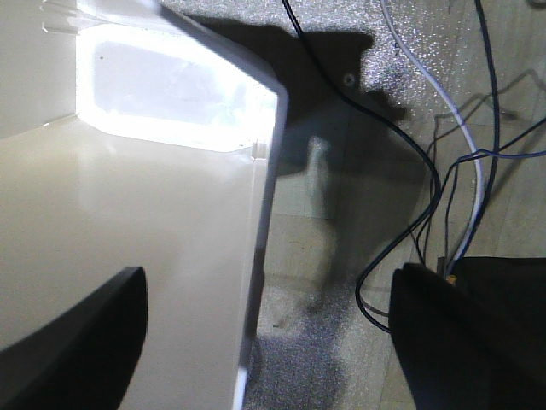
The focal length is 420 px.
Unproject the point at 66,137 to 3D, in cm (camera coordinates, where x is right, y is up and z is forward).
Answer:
(-26.4, 7.1, 54.2)

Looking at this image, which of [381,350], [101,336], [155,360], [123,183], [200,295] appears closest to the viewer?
[101,336]

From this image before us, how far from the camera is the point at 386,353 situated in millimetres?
720

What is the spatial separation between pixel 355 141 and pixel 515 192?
0.242 m

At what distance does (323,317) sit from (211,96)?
400 millimetres

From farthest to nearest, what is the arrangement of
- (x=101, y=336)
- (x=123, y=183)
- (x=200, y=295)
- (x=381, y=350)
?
1. (x=381, y=350)
2. (x=123, y=183)
3. (x=200, y=295)
4. (x=101, y=336)

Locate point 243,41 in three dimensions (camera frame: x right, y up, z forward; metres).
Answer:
(-0.042, 0.208, 0.582)

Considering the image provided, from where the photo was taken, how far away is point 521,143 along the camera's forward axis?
593 millimetres

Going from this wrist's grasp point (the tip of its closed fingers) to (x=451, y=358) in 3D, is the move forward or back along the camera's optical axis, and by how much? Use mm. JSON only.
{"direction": "back", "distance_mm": 34}

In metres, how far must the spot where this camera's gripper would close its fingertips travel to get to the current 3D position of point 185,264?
0.224

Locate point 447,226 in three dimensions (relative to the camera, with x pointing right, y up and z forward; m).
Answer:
(0.260, -0.051, 0.639)

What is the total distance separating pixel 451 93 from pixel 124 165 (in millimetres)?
439

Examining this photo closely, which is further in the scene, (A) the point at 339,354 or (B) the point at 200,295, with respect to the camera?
(A) the point at 339,354

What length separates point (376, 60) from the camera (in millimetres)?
575

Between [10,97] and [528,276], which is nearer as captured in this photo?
[10,97]

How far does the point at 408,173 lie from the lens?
615 millimetres

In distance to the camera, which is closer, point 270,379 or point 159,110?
point 159,110

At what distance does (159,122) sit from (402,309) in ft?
1.872

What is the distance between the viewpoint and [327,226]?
653mm

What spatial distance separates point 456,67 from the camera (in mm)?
571

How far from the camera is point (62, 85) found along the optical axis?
1.889 feet

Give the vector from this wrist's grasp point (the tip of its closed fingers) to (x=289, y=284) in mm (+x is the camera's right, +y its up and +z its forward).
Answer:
(26, -121, 574)

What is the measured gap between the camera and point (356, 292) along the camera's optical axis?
0.683 metres

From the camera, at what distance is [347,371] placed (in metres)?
0.738

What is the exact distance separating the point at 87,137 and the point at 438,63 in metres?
0.479

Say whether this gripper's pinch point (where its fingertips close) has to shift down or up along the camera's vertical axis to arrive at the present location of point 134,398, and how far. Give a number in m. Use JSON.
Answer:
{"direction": "down", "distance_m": 0.084}

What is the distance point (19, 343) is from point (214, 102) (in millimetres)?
568
